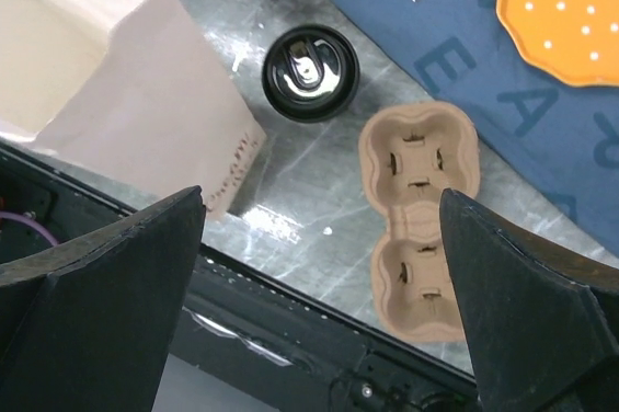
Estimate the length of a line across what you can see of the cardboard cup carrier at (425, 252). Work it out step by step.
Physical size ≈ 21.4 cm
Opposite edges: (415, 103), (432, 342)
Apparent size = √((432 − 415)² + (342 − 103)²) = 240 px
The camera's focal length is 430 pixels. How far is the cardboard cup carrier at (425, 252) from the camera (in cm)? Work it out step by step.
Depth = focal length × physical size ÷ apparent size = 430 × 21.4 ÷ 240 = 38.3 cm
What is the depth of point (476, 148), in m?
0.381
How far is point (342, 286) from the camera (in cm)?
46.3
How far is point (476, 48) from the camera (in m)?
0.453
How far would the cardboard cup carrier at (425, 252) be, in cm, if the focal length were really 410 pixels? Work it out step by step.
Depth = focal length × physical size ÷ apparent size = 410 × 21.4 ÷ 240 = 36.6 cm
